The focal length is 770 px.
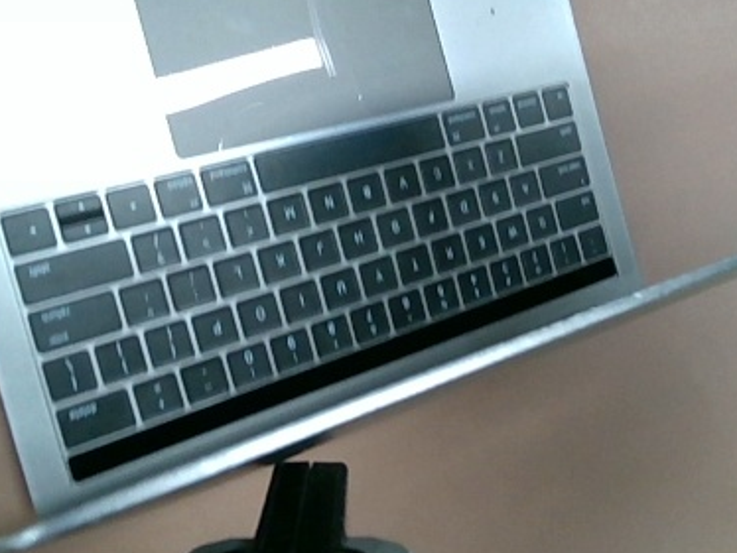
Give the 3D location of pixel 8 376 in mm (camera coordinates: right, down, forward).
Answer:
(-130, 36, 277)

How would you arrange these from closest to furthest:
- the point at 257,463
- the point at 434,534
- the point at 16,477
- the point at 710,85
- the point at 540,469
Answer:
1. the point at 16,477
2. the point at 257,463
3. the point at 434,534
4. the point at 540,469
5. the point at 710,85

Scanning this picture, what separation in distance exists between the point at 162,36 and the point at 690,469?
1.171 ft

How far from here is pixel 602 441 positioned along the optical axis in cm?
40.5

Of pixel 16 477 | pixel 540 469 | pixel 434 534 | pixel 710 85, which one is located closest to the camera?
pixel 16 477

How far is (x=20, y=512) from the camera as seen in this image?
0.931 ft

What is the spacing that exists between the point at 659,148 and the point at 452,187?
5.52 inches

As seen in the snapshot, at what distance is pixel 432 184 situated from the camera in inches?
13.96

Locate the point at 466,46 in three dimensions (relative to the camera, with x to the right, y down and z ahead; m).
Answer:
(0.047, -0.112, 0.362)

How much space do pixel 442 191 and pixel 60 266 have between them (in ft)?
0.563

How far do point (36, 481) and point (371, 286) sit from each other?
0.503 feet

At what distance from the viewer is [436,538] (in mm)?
361

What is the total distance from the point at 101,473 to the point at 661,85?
0.347 m

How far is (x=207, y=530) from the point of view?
0.314 metres

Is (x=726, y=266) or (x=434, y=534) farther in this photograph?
(x=726, y=266)

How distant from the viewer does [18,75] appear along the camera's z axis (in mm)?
276

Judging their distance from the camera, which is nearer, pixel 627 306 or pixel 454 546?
pixel 454 546

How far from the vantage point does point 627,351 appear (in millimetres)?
413

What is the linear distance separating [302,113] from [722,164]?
0.865 ft

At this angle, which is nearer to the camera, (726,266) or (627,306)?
(627,306)

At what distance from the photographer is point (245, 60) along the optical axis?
31.5 centimetres

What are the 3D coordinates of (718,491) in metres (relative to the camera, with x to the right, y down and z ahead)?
(0.198, 0.121, 0.443)

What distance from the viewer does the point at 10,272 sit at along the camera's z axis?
10.94 inches
